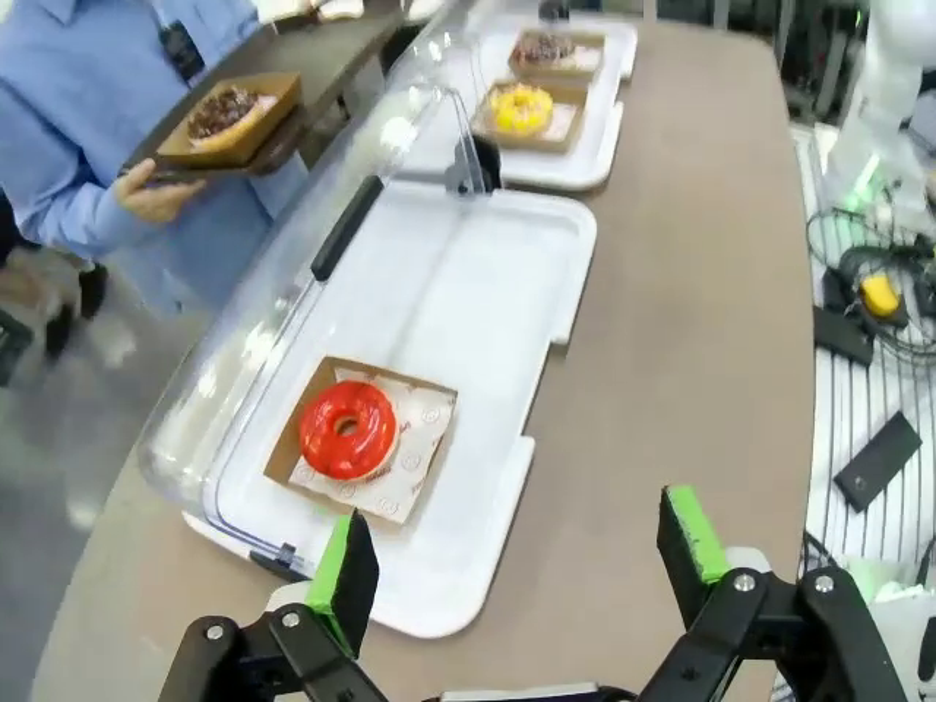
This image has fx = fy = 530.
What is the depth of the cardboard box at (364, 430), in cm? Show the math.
Actual size ≈ 13.5 cm
Opposite edges: (332, 508), (390, 370)
Size in the image = √((390 − 332)² + (508 − 370)²) = 150 px
Distance from the camera = focal length × actual size ÷ size in the image = 530 × 13.5 ÷ 150 = 47.7 cm
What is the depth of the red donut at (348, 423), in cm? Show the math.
Actual size ≈ 8.8 cm
Opposite edges: (300, 430), (397, 430)
Size in the image = 397 − 300 = 97 px
Distance from the camera = focal length × actual size ÷ size in the image = 530 × 8.8 ÷ 97 = 48.1 cm
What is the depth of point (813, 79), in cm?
182.7
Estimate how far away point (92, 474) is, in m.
1.517
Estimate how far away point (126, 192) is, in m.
0.492
